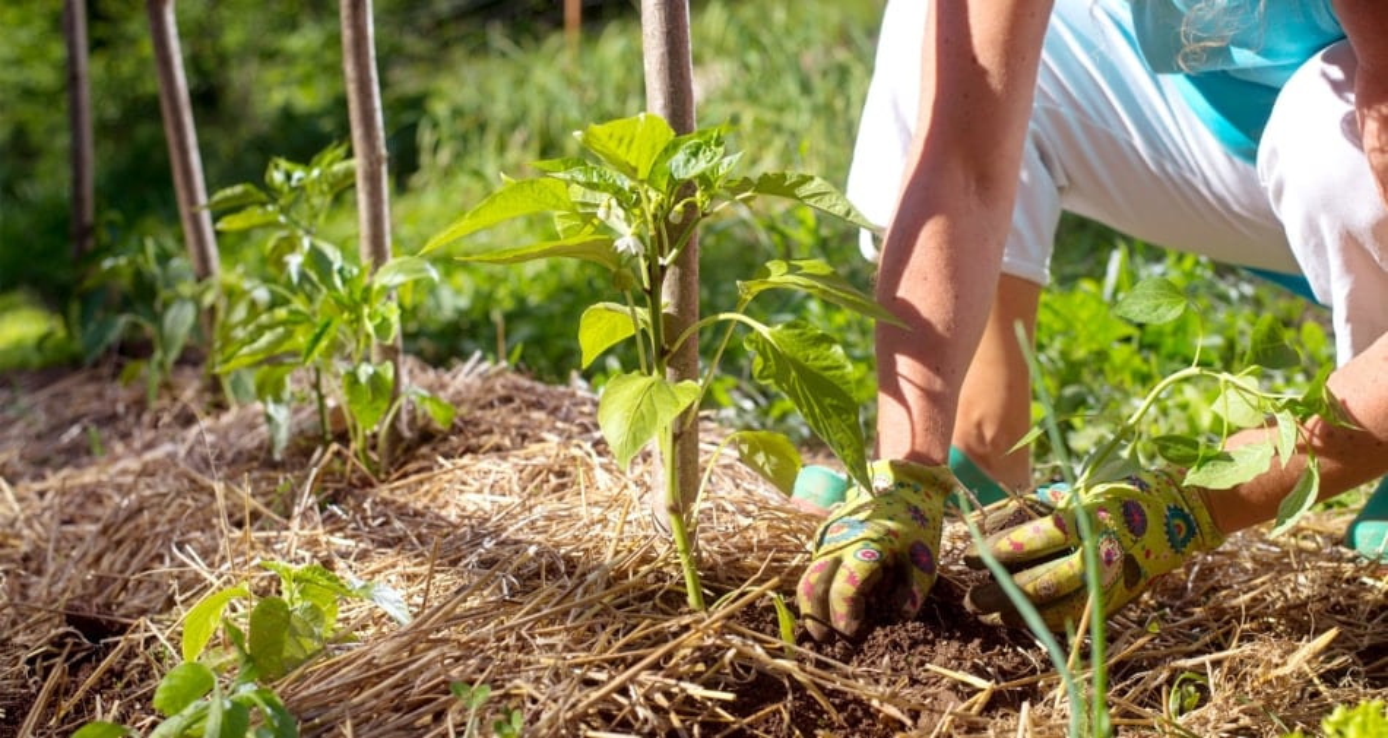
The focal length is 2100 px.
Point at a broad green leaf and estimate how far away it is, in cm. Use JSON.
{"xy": [814, 386], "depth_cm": 153.8}
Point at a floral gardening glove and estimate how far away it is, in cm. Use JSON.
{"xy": [1122, 532], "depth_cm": 160.8}
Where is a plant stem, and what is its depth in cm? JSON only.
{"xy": [680, 523], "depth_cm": 157.5}
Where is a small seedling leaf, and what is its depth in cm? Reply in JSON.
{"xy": [555, 250], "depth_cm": 152.8}
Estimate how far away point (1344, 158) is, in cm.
176.2
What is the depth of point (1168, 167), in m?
2.035
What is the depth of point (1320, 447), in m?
1.676
